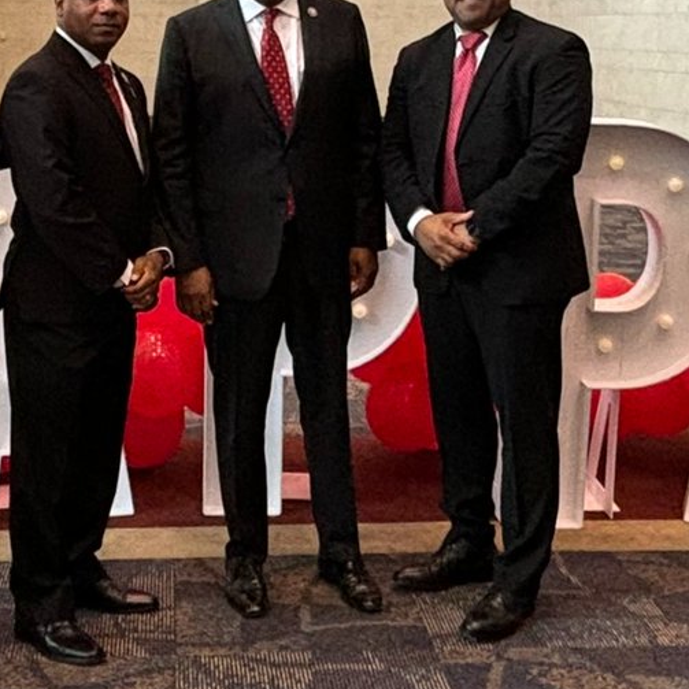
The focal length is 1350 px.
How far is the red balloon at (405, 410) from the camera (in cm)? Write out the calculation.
Edge pixels: (407, 378), (407, 453)
Actual span ≈ 24.1 cm
Span in pixels = 453 - 378 = 75 px
Distance = focal length · actual span / span in pixels = 1350 · 24.1 / 75 = 433.8 cm
